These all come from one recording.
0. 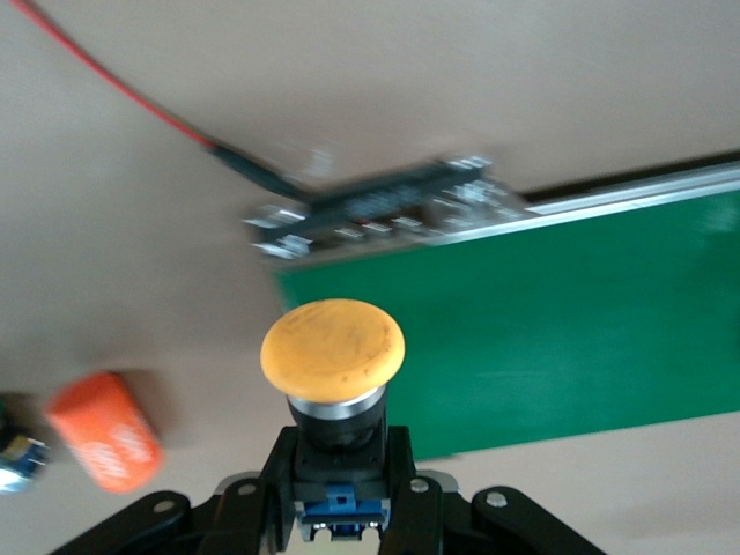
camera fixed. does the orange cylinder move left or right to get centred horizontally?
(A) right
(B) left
(A)
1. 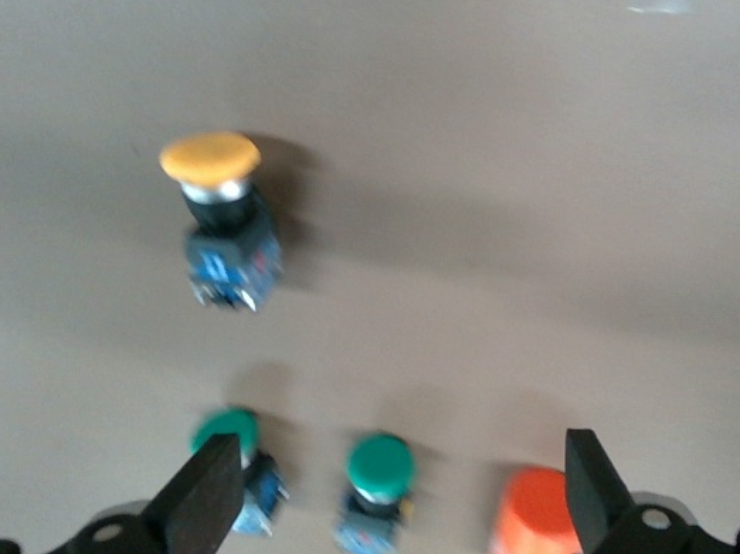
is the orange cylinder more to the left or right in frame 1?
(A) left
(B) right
(B)
